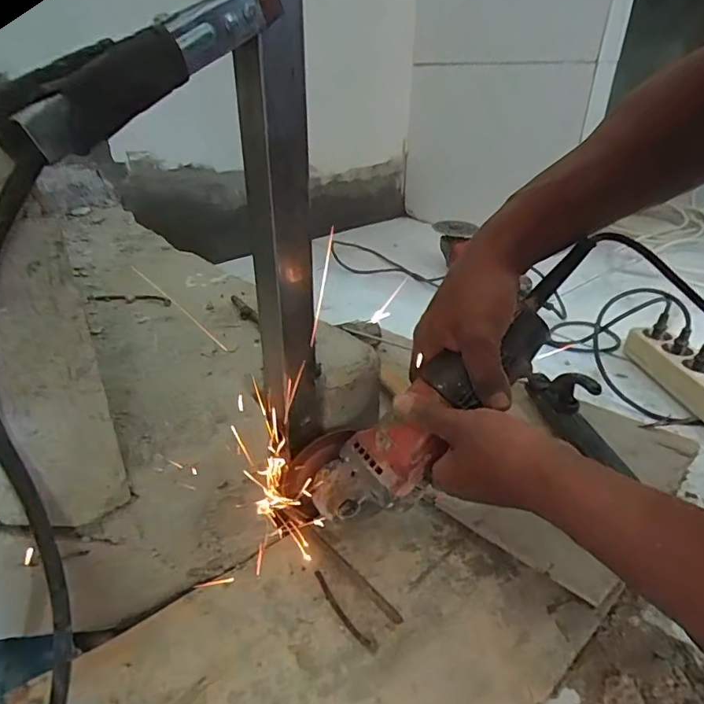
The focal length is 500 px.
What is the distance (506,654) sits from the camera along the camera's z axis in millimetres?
386

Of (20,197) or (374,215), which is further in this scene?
(374,215)

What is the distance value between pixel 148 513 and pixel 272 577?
0.451 ft

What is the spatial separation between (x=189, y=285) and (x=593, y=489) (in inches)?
19.26

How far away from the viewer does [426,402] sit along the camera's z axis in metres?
0.397

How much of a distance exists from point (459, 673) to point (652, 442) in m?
0.314

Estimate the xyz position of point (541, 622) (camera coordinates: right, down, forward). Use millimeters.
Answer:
(150, 215, 409)

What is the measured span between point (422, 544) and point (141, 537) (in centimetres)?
25.0

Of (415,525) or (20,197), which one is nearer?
(20,197)

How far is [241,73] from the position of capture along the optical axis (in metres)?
0.292

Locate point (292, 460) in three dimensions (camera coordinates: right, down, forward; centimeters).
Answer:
(-5.4, 9.6, 44.1)

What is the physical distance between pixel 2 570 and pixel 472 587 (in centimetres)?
35.1

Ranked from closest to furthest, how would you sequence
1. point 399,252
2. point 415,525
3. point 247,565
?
point 247,565 → point 415,525 → point 399,252

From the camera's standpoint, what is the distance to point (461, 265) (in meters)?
0.409

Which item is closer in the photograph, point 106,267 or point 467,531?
point 467,531

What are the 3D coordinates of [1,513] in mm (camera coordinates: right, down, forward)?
(-208, 95, 284)

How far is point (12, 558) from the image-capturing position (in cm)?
29.8

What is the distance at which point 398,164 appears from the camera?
1.442 m

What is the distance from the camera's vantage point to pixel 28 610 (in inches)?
12.75

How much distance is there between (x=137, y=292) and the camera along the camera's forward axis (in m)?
0.583

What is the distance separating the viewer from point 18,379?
0.264m

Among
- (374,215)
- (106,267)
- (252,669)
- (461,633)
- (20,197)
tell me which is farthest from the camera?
(374,215)

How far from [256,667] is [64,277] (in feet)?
0.991
